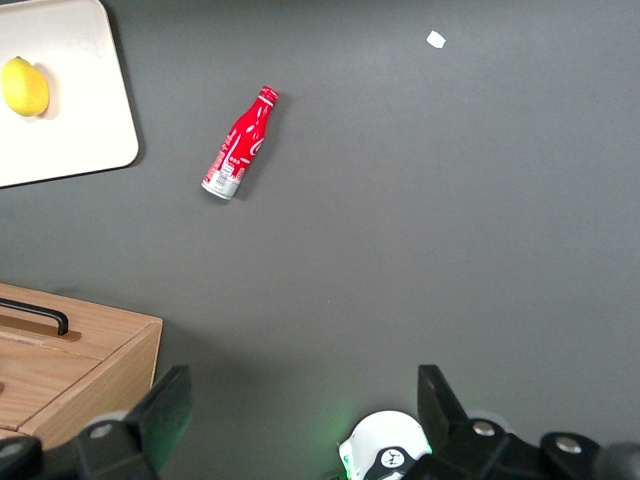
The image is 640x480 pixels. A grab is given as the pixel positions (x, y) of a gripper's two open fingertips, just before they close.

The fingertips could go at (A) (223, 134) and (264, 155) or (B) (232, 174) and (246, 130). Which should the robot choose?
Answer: A

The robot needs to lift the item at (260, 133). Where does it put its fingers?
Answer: [[225, 131], [264, 153]]

